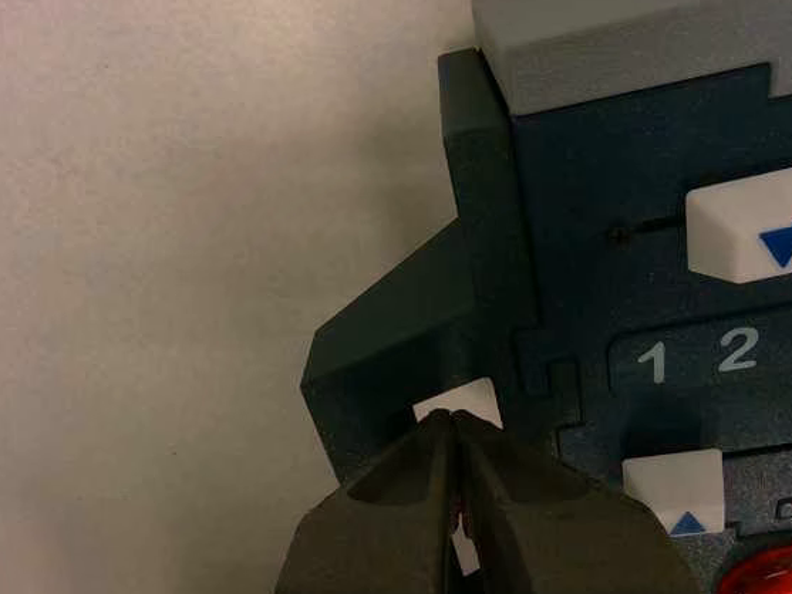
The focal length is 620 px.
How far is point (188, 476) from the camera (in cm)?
25.4
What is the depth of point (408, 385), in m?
0.117
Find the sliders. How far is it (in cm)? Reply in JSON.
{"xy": [760, 223], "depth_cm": 8.3}
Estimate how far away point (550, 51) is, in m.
0.080
